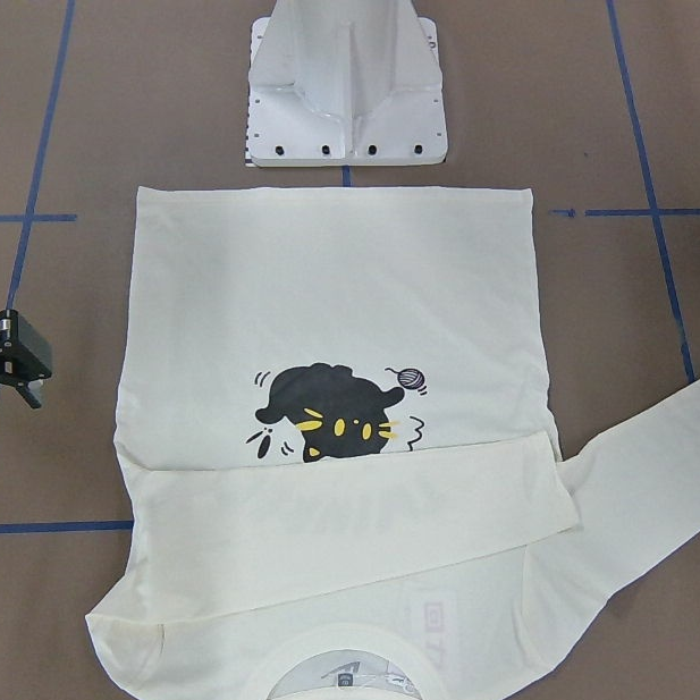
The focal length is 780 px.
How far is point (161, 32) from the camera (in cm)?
111.9
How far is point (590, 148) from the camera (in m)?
1.068
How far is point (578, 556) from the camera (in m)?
0.808
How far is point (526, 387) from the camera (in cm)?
90.4
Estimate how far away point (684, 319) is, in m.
0.961
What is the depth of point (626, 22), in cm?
118.4
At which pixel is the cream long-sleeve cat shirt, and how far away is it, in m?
(348, 481), 0.841 m
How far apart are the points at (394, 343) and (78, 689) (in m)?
0.489
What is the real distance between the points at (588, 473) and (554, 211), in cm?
36.2
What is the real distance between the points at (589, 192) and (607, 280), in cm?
13.8
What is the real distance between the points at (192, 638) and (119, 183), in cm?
59.1
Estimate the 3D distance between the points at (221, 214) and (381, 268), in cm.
21.7
